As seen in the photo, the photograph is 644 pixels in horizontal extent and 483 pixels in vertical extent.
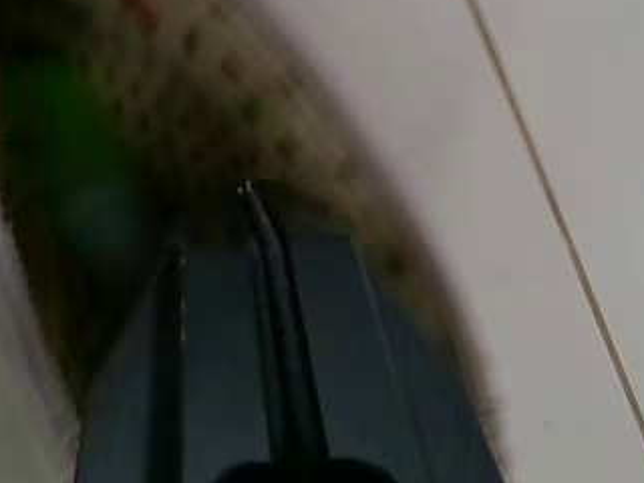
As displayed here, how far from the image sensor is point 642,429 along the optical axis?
10.63 inches

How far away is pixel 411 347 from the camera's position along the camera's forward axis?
7.1 centimetres

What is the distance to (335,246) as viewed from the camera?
7.7 cm

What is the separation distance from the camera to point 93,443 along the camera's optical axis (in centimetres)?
6.2

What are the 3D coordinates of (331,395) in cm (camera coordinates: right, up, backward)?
(0.0, -1.2, -6.5)

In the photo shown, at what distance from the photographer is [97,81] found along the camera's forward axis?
0.522 feet

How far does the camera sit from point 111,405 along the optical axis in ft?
0.211

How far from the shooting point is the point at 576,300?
0.923ft

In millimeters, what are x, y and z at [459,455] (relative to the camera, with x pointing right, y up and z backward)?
(10, -16, -65)

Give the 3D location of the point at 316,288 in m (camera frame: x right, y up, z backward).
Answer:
(-0.001, -0.004, -0.071)

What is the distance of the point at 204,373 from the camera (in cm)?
6.4

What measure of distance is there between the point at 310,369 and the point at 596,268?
0.806ft

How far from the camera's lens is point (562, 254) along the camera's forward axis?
288 millimetres
